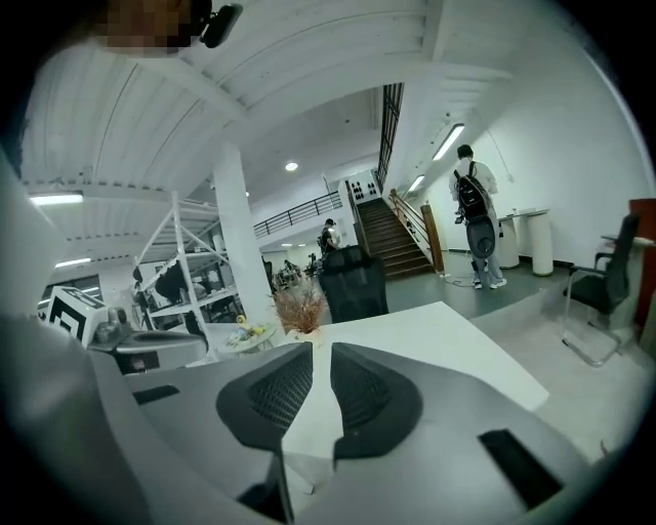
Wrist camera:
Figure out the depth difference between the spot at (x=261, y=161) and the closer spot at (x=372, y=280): 3.89 m
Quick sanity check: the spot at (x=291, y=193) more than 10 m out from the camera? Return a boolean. false
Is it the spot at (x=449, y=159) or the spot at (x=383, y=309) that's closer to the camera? the spot at (x=383, y=309)
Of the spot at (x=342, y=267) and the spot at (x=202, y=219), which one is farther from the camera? the spot at (x=202, y=219)
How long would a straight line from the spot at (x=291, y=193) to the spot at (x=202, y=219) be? 5.98 m
